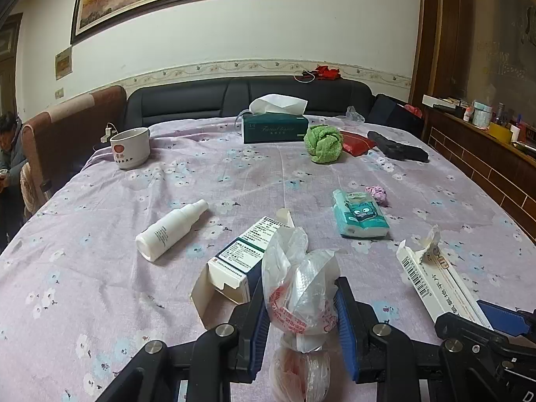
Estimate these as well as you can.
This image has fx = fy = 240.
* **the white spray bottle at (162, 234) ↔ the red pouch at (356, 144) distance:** 41.9 cm
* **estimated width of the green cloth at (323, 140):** 6.9 cm
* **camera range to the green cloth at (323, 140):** 41.3 cm
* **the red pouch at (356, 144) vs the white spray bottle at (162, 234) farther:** the red pouch
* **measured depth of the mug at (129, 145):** 34.4 cm
